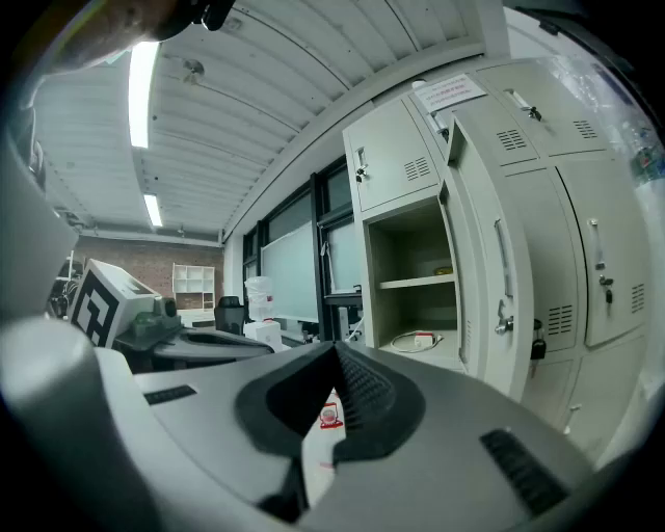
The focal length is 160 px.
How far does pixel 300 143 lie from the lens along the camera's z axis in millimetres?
1554

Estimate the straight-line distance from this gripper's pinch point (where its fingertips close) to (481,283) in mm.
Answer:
257

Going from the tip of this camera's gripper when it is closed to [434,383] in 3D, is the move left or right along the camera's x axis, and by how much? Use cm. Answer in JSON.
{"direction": "right", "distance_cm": 4.6}

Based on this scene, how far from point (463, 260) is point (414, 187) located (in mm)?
252

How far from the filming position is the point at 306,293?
76.36 inches

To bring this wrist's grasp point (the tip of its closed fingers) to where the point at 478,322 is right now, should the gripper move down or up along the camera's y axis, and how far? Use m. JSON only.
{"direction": "down", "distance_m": 0.040}

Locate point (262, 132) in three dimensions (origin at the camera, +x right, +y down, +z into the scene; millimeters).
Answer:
(-853, -1555, 1415)

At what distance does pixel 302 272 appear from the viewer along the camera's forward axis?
2005mm

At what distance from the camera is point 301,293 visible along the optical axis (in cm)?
200.4

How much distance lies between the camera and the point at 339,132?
4.303ft

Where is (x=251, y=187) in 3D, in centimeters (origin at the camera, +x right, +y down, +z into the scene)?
(-146.4, -136.9, 240.9)

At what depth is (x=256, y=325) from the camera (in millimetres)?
1412

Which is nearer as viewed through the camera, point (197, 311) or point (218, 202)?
point (218, 202)

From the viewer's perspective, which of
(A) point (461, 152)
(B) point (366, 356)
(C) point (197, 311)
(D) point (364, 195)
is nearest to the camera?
(B) point (366, 356)

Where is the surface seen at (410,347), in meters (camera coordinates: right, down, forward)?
(0.237, 0.258, 0.434)

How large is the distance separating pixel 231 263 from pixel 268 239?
4.667 ft

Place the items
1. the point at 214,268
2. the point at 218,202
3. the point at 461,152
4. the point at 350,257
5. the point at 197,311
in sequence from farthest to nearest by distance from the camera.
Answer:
the point at 214,268
the point at 197,311
the point at 218,202
the point at 350,257
the point at 461,152

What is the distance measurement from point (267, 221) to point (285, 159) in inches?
60.80

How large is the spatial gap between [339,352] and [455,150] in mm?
330

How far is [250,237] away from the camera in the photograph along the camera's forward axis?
3578 millimetres

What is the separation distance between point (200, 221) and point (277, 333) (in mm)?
3565

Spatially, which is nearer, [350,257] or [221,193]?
[350,257]

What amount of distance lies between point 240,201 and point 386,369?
11.621ft

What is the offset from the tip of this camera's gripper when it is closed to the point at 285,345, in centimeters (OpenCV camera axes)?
(-72.5, 111.5, 198.7)

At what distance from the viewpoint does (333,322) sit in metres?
1.70

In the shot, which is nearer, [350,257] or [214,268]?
[350,257]

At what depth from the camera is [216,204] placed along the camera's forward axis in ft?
8.48
